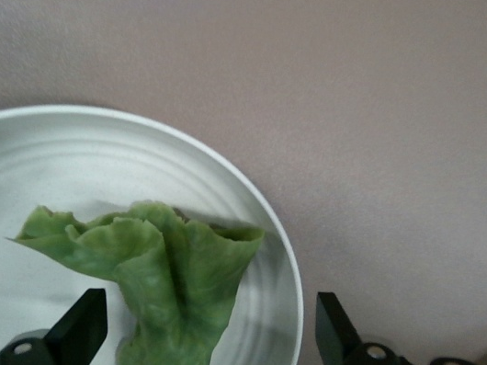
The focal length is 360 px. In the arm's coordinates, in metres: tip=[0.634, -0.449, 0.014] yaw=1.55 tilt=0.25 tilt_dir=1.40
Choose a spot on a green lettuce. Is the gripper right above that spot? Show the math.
Green lettuce: at (177, 268)
Going straight down, the gripper lands at: (212, 308)
Gap right in the image ~ -0.015 m
Gap up in the image ~ 0.023 m
Image right, in the arm's axes = (cos(yaw), sin(yaw)) = (cos(1.55), sin(1.55)) = (0.021, 1.000)
Image up, in the arm's axes = (-sin(yaw), cos(yaw)) = (-1.000, 0.021)
Move = gap right * image right + gap up * image up = -0.015 * (0.021, 1.000) + 0.023 * (-1.000, 0.021) = (-0.023, -0.015) m
New position = tip + move = (0.634, -0.449) + (-0.023, -0.015) = (0.611, -0.464) m
Length of the move = sqrt((-0.023)**2 + (-0.015)**2) = 0.027 m
Lined up (within 0.02 m)? 0.027 >= 0.02, so no
